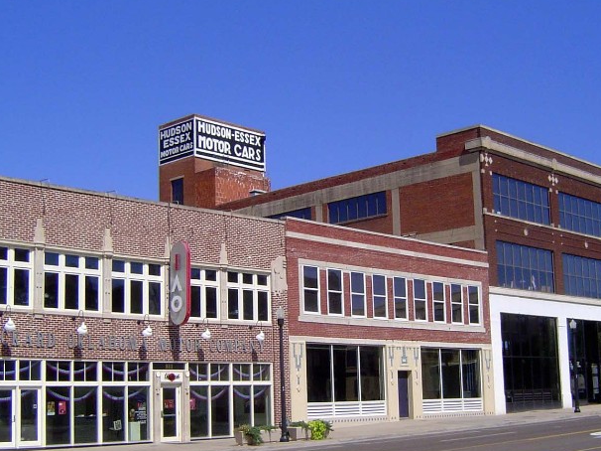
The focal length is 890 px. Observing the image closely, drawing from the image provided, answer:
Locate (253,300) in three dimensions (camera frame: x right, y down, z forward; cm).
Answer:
(-197, 314, 3730)

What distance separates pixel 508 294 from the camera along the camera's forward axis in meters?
51.1

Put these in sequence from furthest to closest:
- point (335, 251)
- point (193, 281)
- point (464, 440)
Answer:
1. point (335, 251)
2. point (193, 281)
3. point (464, 440)

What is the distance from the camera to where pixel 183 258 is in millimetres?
33142

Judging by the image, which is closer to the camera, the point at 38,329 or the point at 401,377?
the point at 38,329

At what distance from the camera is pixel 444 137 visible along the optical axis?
52146mm

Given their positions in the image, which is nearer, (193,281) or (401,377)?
(193,281)

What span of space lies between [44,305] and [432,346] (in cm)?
2223

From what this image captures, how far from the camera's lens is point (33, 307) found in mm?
29861

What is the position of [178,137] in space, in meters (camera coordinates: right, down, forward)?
(-9.94, -7.11, 72.83)

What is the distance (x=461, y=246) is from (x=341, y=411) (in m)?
14.8

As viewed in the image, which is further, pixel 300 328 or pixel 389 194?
pixel 389 194

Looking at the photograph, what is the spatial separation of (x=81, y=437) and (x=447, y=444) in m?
12.4

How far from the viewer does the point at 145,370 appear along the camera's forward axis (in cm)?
3282

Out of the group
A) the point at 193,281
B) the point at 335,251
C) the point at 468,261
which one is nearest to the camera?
the point at 193,281

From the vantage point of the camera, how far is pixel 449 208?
51.5 metres

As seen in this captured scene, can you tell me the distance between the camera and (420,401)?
146 feet

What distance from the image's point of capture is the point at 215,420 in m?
35.1

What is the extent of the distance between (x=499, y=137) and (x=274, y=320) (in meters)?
21.1

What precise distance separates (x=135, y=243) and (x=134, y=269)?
0.96 m

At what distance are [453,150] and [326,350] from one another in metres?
16.9

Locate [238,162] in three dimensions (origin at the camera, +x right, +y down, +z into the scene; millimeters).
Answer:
(-5050, -5124, 73031)

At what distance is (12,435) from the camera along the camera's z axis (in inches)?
1131
